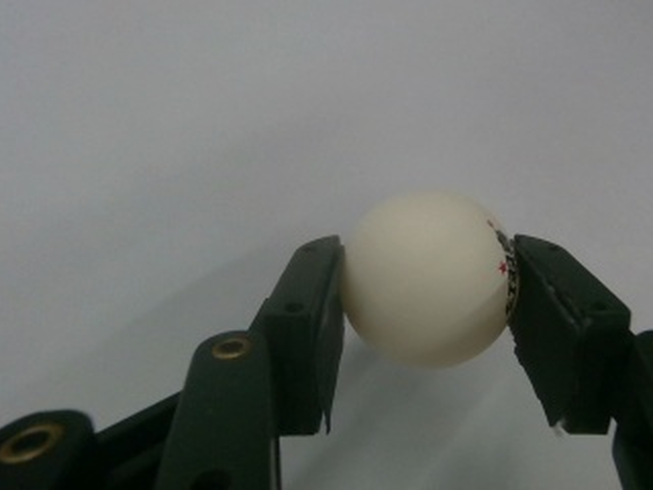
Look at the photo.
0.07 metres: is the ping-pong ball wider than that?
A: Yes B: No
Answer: B
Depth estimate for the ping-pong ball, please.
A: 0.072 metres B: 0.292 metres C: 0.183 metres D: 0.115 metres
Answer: A
